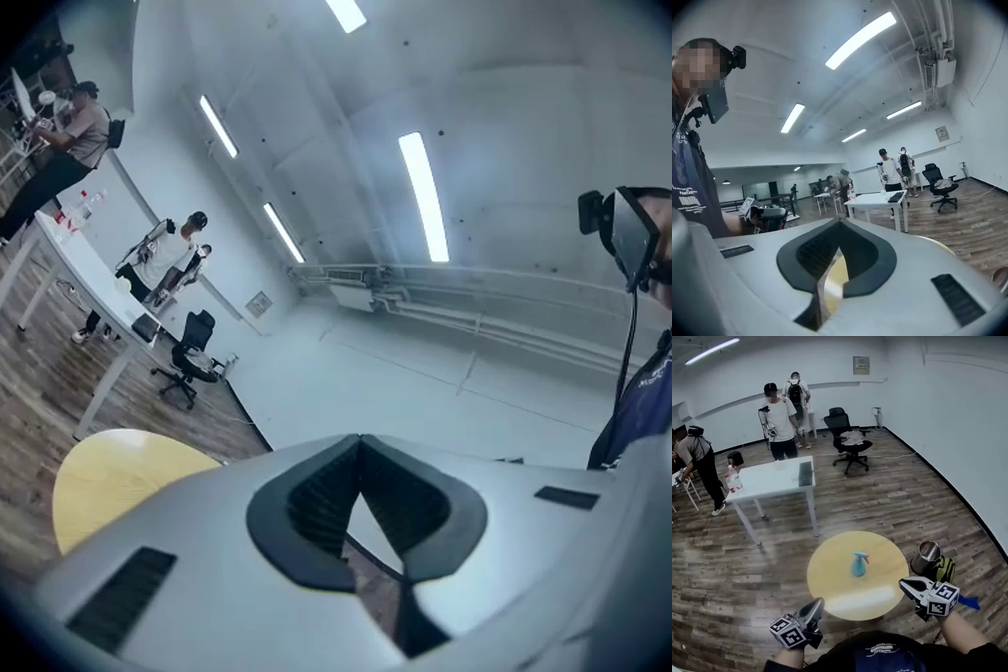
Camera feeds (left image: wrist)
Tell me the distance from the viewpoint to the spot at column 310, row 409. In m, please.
3.279 m
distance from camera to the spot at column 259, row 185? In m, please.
3.641 m
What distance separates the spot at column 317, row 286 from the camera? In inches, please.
209.1 in
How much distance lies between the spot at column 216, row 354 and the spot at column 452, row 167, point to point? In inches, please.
237.1 in
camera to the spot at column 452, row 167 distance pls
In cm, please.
172.5 cm
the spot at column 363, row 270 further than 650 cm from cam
no
